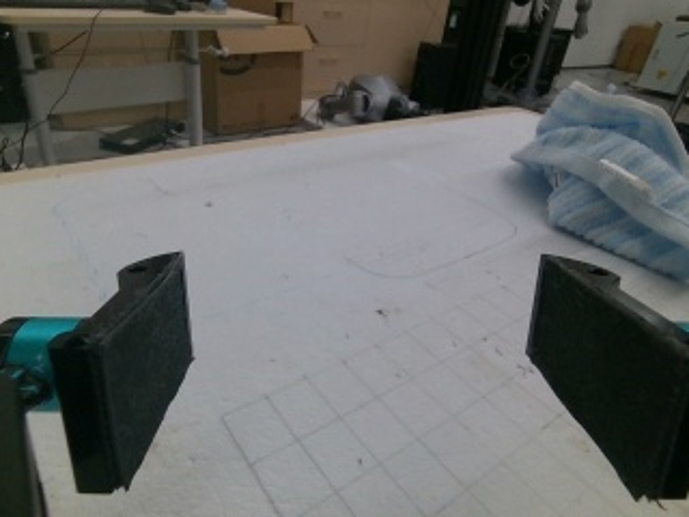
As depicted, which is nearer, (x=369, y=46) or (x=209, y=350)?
(x=209, y=350)

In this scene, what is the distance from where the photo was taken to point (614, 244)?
32.7 cm

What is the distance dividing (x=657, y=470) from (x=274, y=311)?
0.600 feet

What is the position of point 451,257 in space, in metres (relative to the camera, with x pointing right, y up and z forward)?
(0.067, 0.001, 0.301)

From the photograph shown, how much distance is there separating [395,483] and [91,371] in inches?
5.07

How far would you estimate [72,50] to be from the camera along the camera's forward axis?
1.692m

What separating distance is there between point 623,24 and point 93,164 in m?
4.584

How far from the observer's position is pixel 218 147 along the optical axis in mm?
427

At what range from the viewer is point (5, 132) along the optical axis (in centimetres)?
176.2

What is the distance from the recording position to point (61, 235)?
26.9cm

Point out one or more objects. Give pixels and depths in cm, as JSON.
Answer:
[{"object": "crumpled blue towel", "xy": [627, 194], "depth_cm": 31.6}, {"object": "white mat", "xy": [308, 246], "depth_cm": 29.3}]

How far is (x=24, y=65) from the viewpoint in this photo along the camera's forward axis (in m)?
1.442

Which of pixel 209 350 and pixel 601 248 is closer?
pixel 209 350

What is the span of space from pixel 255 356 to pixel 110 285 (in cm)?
9.2

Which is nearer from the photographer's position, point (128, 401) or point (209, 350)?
point (128, 401)

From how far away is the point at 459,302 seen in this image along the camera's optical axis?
0.856 feet

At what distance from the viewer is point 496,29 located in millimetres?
1632

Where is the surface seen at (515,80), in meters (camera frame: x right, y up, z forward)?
(1.235, 1.291, 3.466)
